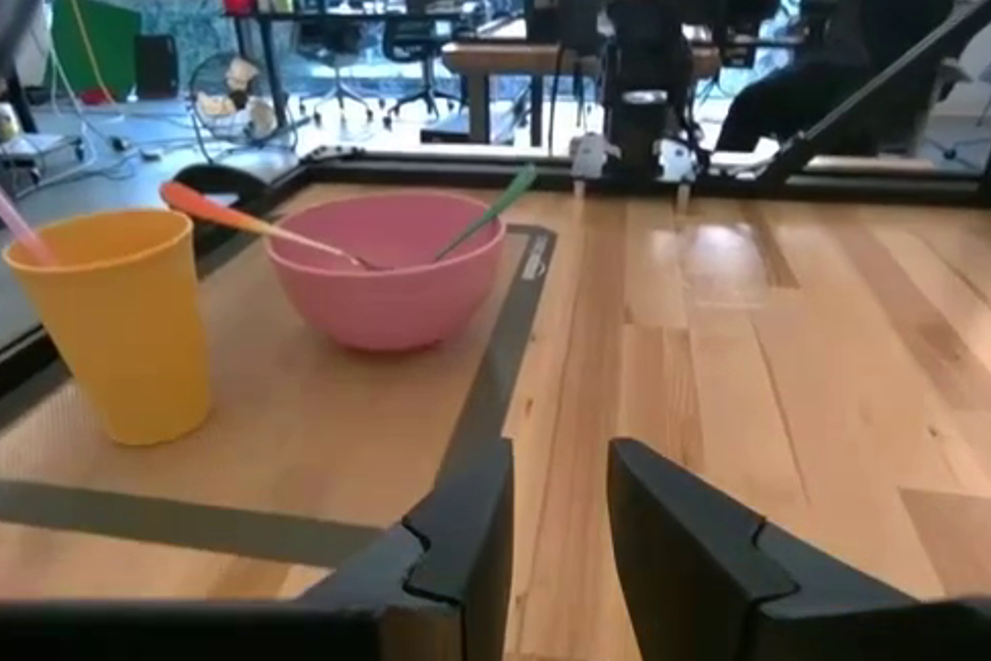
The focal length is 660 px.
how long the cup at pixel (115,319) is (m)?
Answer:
It's 0.122 metres long.
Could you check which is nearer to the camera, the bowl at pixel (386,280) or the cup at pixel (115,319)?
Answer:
It's the cup.
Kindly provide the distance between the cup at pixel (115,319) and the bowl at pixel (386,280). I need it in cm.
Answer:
That's roughly 13.2 centimetres.
